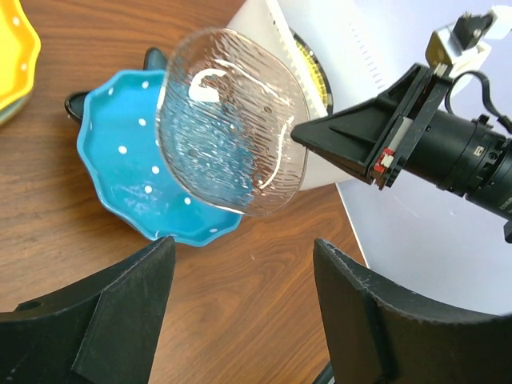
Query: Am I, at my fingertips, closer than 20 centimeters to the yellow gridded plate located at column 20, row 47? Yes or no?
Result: no
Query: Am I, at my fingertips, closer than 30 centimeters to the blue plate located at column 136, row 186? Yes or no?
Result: yes
